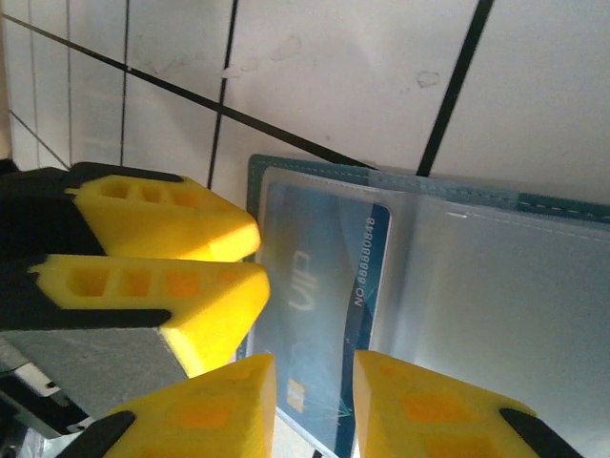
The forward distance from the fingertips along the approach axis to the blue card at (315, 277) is 46 millimetres.
